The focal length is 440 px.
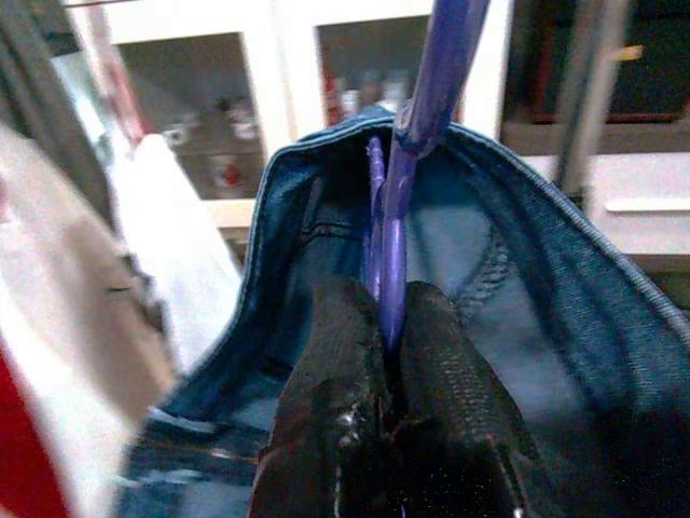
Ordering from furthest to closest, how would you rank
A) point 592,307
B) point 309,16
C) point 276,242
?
point 309,16
point 276,242
point 592,307

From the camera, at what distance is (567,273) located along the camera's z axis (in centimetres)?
11.3

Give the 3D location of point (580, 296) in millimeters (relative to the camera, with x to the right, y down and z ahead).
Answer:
(60, 11, 112)

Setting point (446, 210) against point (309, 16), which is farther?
point (309, 16)

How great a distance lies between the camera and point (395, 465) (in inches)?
2.37

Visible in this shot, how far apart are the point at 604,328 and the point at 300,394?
88 mm

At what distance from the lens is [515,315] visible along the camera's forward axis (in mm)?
142

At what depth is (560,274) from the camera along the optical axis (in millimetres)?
115

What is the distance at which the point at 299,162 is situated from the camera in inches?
5.33

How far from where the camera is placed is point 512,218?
13.3 cm

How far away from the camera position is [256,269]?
0.503 ft

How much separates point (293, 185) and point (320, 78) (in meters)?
0.654

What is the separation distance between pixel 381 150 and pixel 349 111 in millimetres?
723

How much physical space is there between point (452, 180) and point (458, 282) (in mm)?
35

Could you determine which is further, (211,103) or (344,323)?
(211,103)

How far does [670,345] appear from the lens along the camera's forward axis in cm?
9.8

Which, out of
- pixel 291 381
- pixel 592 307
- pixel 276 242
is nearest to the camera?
pixel 291 381

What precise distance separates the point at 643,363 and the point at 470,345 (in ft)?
0.204

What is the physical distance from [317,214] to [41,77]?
1.098m

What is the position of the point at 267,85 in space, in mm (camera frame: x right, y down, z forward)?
(-133, -290, 758)

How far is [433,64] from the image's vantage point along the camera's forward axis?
6.0 centimetres

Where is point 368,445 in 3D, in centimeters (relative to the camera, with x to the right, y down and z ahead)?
(0.3, 2.5, 5.6)

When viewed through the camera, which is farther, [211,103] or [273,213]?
[211,103]
